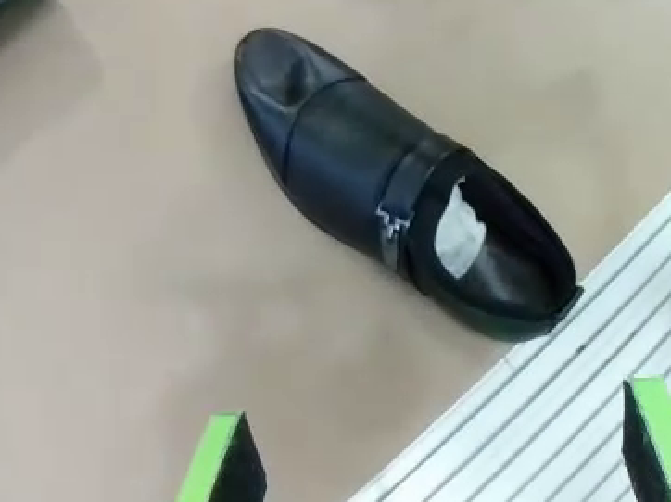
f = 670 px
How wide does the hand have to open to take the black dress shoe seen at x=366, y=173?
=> A gripper closing on the black dress shoe seen at x=366, y=173 needs an opening of about 89 mm.
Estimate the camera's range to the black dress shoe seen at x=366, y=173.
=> The black dress shoe seen at x=366, y=173 has a depth from the camera of 394 mm.
